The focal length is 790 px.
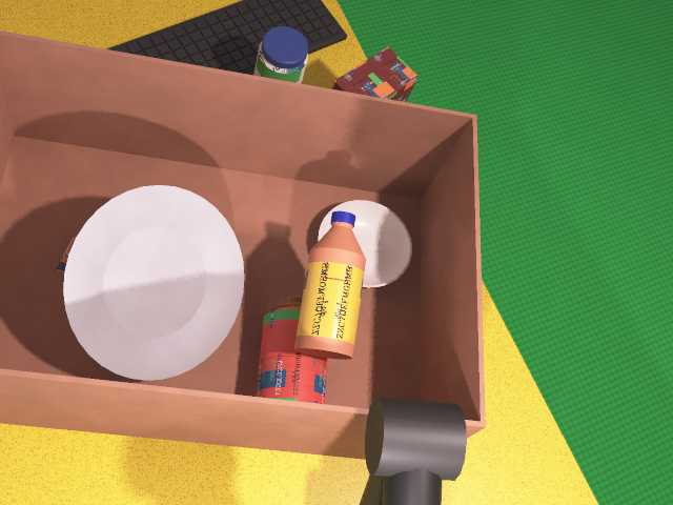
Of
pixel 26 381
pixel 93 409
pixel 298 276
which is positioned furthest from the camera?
pixel 298 276

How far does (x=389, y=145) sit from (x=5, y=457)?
616 mm

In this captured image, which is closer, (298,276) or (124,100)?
(124,100)

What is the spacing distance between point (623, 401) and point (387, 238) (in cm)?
112.5

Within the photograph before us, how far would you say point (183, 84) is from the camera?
0.975 meters

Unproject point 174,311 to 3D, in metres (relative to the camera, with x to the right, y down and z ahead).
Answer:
(-0.198, 0.072, 0.963)

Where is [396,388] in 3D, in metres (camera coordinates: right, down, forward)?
(0.081, 0.183, 1.061)

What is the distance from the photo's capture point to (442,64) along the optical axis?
2322 mm

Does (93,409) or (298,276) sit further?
(298,276)

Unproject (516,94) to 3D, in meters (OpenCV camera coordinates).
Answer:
(0.532, -0.467, 2.335)

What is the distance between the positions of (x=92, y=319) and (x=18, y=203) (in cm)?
26.4

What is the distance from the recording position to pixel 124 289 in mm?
922

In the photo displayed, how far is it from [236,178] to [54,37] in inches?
13.89

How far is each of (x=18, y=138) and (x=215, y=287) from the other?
0.369 m

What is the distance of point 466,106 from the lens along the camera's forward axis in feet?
7.463

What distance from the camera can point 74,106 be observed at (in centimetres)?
103.0

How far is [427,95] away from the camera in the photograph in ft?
7.423

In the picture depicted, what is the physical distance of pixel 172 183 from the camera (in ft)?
3.673

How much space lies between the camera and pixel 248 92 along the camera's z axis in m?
0.981

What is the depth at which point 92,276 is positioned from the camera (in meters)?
0.890

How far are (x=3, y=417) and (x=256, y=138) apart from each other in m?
0.469

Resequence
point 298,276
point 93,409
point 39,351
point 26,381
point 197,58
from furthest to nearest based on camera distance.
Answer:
point 197,58, point 298,276, point 39,351, point 93,409, point 26,381

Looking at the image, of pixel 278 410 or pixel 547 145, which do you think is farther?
pixel 547 145
